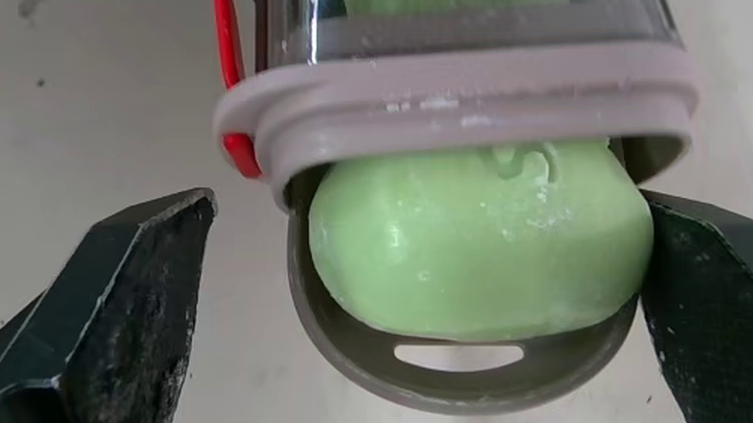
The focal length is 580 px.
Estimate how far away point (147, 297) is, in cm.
7.3
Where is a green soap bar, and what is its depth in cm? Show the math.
Pixel: (519, 240)
Edge pixels: (313, 258), (651, 232)
Apparent size = √((651 − 313)² + (258 − 232)²) = 339 px
Real size ≈ 4.7 cm
Distance = focal length × real size / apparent size = 580 × 4.7 / 339 = 8.0 cm
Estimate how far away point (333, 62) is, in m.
0.077
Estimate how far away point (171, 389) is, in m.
0.080
